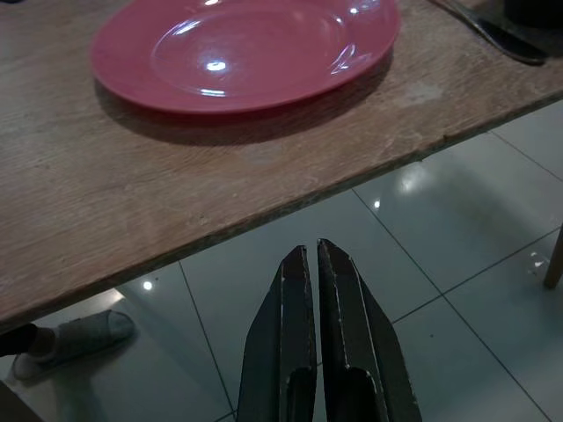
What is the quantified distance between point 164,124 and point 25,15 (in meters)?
0.27

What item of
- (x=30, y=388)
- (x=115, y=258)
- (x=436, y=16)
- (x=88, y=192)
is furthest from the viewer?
(x=30, y=388)

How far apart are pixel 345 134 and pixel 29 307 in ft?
0.54

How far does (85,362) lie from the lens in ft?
2.80

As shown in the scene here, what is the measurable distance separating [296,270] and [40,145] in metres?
0.21

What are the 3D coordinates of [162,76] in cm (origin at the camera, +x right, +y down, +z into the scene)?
(-8.2, -9.1, 23.5)

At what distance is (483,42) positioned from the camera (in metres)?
0.23

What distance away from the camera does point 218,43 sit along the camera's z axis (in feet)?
0.85

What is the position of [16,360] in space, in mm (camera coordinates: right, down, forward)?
(-643, 345, 860)

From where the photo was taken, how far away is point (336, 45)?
0.24 meters

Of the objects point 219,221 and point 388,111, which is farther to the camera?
point 388,111

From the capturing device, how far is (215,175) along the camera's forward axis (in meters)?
0.18

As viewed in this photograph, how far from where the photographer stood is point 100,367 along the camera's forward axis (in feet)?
2.77

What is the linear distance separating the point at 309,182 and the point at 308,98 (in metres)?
0.07

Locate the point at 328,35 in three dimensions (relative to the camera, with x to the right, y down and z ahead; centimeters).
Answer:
(2.9, -12.4, 24.8)

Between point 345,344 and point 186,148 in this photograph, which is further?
point 186,148

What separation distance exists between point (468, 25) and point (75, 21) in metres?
0.33

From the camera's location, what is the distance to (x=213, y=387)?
800mm

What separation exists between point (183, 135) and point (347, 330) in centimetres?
16.6

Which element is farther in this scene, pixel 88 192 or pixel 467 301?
pixel 467 301

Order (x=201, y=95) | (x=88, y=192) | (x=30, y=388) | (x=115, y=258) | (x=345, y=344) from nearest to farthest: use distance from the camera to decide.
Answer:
(x=345, y=344) → (x=115, y=258) → (x=88, y=192) → (x=201, y=95) → (x=30, y=388)

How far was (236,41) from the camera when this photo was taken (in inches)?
10.15

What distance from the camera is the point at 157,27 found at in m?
0.27
